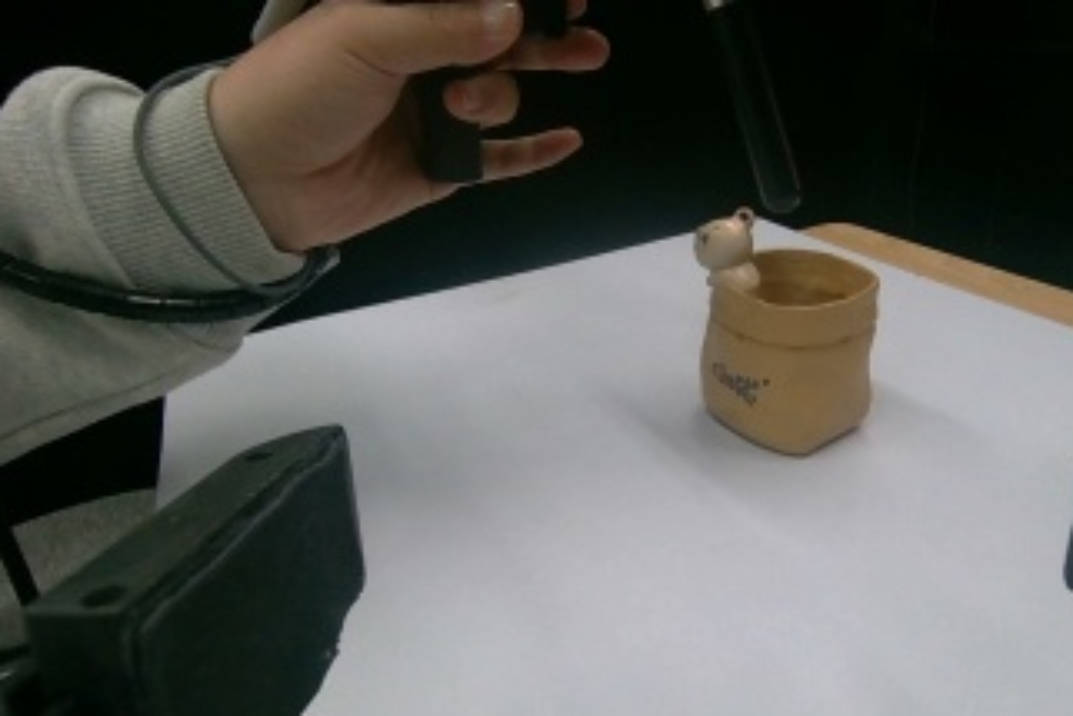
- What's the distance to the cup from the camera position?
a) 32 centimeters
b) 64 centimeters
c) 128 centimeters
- a
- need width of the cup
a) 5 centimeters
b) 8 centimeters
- b
